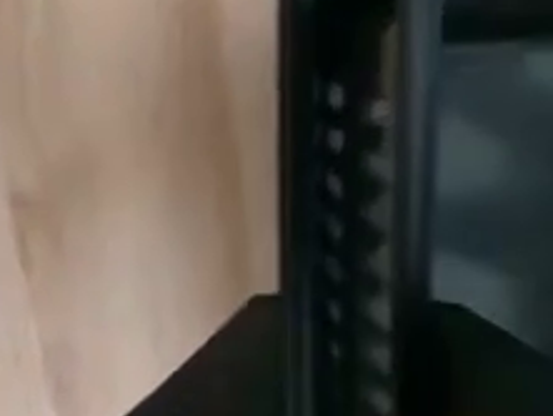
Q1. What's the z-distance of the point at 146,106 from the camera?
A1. 168 mm

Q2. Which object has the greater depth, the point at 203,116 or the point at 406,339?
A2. the point at 203,116

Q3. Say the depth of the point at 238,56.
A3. 170 mm

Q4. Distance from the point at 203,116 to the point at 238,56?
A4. 15 mm

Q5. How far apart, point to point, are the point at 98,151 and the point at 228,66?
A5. 32 mm

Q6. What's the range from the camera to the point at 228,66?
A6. 170 mm

